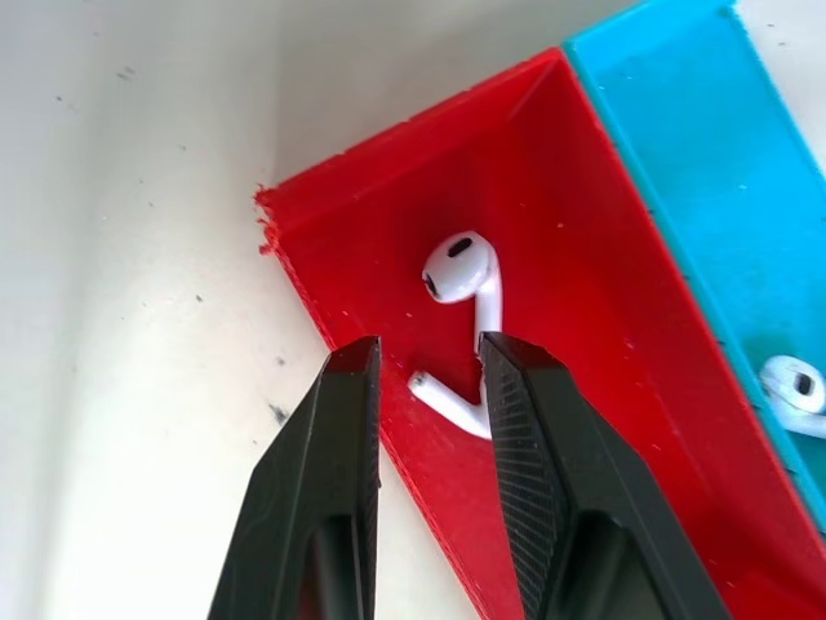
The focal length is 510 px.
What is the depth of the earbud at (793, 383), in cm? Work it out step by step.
Real size: about 2.2 cm
Opposite edges: (793, 358), (793, 430)
Apparent size = 430 - 358 = 72 px
Distance = focal length * real size / apparent size = 510 * 2.2 / 72 = 15.6 cm
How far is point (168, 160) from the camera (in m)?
0.137
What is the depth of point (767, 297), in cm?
15.4
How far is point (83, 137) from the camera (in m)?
0.135
